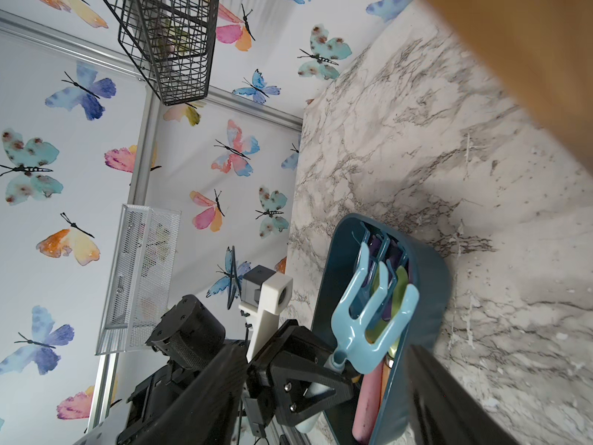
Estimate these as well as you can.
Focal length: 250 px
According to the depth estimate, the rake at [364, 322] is 222mm from the camera.
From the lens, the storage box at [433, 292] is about 220mm away.
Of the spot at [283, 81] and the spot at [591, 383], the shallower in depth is the spot at [591, 383].
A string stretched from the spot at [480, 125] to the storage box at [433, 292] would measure 162mm.
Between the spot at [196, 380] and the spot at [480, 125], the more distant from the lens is the spot at [480, 125].
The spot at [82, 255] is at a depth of 640mm.
